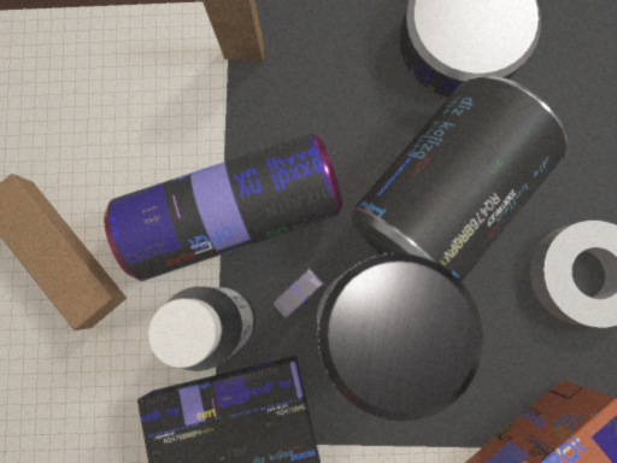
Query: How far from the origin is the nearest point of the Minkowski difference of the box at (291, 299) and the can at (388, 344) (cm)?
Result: 0.3 centimetres.
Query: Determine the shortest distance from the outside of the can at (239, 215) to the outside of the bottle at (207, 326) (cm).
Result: 1.7 centimetres.
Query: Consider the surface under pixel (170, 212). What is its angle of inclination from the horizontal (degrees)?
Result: 2 degrees.
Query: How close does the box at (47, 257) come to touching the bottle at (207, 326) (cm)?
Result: 4.4 centimetres.
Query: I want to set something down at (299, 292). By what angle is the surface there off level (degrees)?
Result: 0 degrees.
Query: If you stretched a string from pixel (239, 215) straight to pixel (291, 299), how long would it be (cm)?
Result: 5.6 centimetres.
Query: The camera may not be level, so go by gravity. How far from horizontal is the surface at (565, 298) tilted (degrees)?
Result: 0 degrees.
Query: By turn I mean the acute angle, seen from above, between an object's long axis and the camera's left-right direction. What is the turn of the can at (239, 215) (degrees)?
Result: 19 degrees.
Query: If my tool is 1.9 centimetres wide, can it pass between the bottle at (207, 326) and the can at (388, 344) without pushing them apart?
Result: Yes.
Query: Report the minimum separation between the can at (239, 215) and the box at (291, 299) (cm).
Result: 2.7 centimetres.
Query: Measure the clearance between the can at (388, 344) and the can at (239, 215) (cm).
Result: 3.4 centimetres.
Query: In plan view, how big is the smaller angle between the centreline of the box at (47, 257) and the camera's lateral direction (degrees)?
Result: 49 degrees.
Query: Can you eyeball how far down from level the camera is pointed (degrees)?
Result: 82 degrees.
